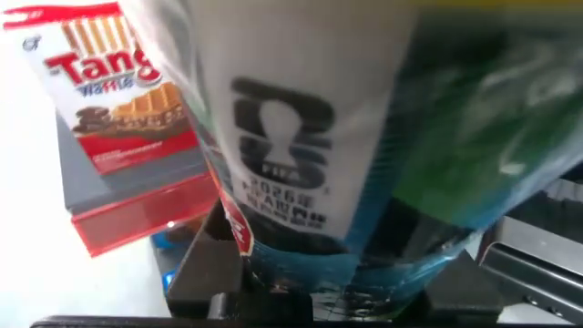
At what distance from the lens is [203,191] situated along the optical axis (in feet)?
0.88

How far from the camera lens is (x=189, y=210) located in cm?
27.0

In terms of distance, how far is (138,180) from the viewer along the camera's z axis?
0.25 meters

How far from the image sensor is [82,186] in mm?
243

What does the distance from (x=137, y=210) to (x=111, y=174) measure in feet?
0.13

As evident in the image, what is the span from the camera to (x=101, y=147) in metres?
0.24

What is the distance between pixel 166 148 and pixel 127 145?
31mm

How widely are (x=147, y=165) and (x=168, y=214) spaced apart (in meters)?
0.05

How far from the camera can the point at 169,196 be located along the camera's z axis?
255 millimetres

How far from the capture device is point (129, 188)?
245 mm

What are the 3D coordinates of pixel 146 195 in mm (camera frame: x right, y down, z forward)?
(-120, 23, 245)

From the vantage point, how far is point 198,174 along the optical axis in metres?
0.26

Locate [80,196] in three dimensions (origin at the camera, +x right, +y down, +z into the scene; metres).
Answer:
(-0.168, 0.023, 0.236)
